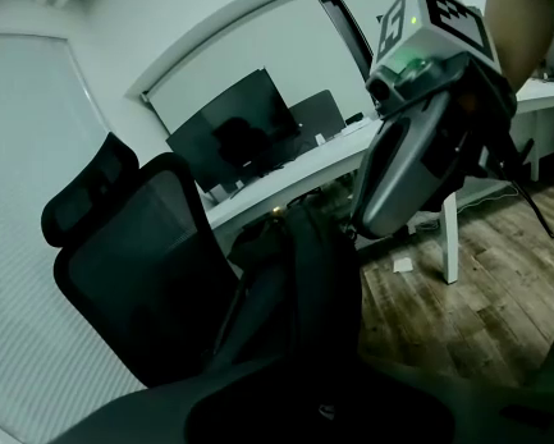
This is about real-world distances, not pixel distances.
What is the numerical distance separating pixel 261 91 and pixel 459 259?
1.38 meters

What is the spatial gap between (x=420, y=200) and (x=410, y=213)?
0.01 meters

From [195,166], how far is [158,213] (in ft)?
2.28

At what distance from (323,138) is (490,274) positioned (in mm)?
1173

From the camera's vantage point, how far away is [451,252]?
66.3 cm

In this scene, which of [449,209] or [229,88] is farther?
[229,88]

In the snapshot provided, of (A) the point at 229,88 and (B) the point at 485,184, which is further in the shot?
(B) the point at 485,184

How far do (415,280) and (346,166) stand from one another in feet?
2.67

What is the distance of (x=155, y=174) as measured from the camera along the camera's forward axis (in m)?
0.49

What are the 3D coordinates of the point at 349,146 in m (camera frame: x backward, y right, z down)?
(-0.576, 0.219, -0.244)

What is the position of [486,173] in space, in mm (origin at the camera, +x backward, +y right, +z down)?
(-100, 159, -48)

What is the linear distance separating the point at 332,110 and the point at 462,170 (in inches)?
42.56

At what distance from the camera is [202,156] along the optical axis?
1071mm

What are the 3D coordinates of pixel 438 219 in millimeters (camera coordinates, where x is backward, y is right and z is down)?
(-1159, 1189, -68)

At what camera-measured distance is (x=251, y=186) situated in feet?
3.39

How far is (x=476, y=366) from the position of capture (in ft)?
1.15

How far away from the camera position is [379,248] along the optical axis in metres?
1.31

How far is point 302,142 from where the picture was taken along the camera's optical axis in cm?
110.5

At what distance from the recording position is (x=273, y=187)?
0.62 meters

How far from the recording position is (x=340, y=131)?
1049 mm

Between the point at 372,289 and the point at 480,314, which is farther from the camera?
the point at 372,289

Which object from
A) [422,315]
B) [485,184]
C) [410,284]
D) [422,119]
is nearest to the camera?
[422,119]

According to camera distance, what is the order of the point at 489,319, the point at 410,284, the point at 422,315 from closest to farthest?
the point at 489,319, the point at 422,315, the point at 410,284
